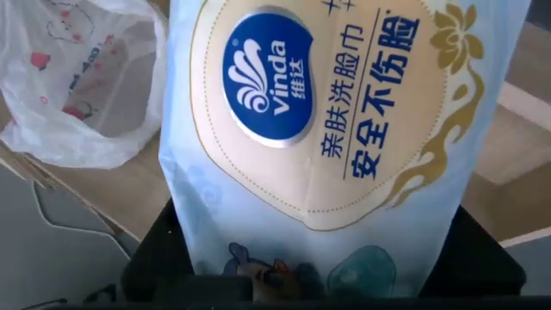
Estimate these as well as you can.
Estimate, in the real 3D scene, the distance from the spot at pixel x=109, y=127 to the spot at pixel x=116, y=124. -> 1.1 centimeters
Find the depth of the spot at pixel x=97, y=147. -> 37.9 centimeters
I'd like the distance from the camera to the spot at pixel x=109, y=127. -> 41.0 centimeters
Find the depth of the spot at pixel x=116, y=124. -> 41.8 centimeters
